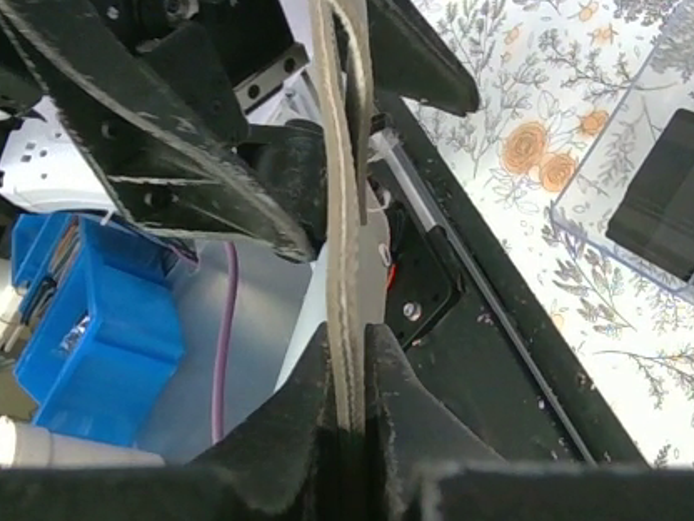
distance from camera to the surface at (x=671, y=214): 378 millimeters.
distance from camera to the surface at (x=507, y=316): 473 millimeters.
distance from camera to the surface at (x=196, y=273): 864 millimeters.
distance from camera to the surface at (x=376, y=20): 250 millimeters.
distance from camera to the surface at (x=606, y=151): 452 millimeters.
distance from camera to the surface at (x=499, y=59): 562 millimeters.
